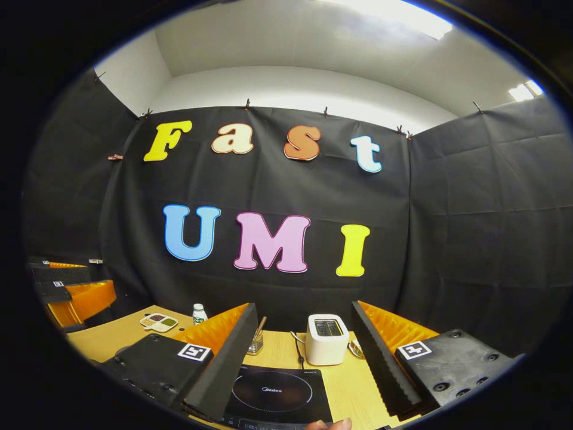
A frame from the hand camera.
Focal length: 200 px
How far back from the lens is pixel (452, 193) (cm)? Format: JSON

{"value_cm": 70.8}

Pixel (302, 350) or pixel (229, 111), which one's closer? Format: JSON

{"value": "pixel (302, 350)"}

Is pixel (179, 97) nearer to the camera than pixel (330, 236), or the other way round? Format: JSON

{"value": "pixel (330, 236)"}

What distance is pixel (358, 266) from the camera at (cm)? Format: JSON

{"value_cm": 92.3}

Would you say pixel (324, 101) lies more than 200 cm from where the camera is? Format: JSON

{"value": false}

